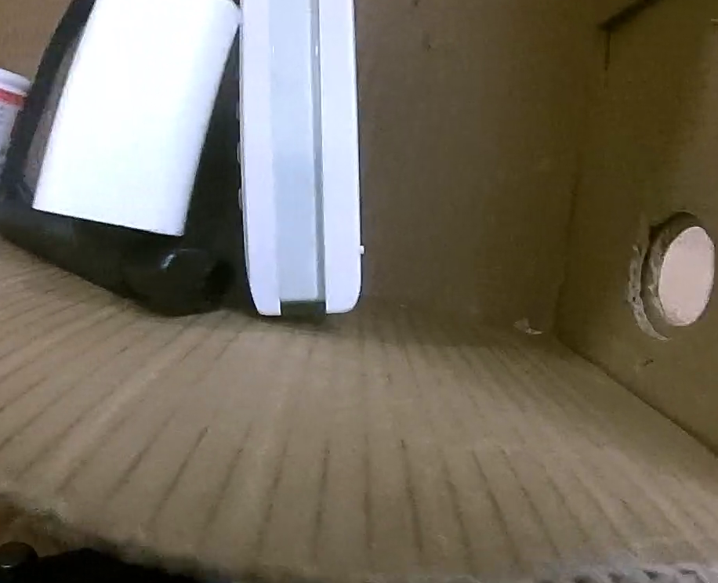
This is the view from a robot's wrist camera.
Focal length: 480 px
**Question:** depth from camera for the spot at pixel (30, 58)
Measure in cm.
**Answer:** 12 centimeters

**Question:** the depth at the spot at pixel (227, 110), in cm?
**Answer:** 13 centimeters

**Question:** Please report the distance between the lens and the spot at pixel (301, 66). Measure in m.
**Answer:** 0.08 meters

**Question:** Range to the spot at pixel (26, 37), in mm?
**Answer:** 116 millimeters

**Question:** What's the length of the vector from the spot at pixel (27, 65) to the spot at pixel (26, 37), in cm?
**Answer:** 1 centimeter

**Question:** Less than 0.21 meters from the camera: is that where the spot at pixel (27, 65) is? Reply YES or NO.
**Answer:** YES

